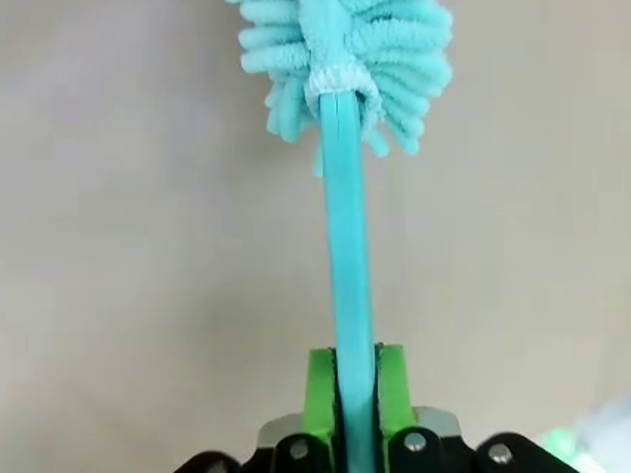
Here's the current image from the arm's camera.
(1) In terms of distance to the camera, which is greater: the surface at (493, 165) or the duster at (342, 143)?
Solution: That's the surface at (493, 165).
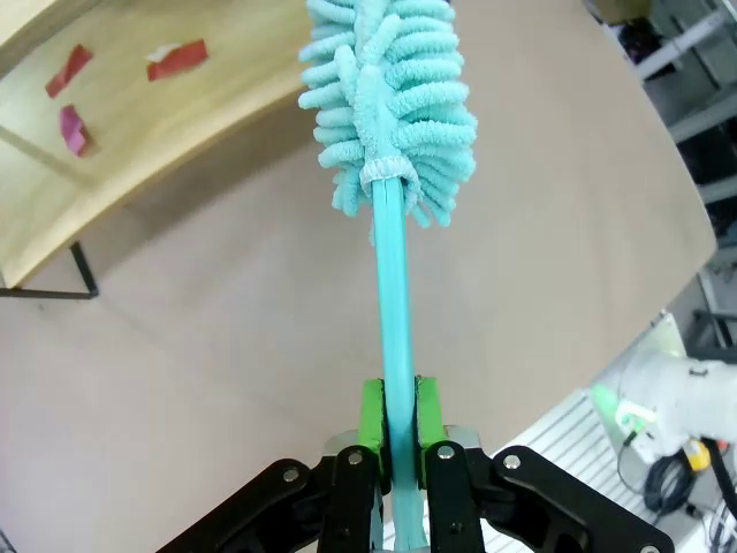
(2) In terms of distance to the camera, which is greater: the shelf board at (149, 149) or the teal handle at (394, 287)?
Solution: That's the shelf board.
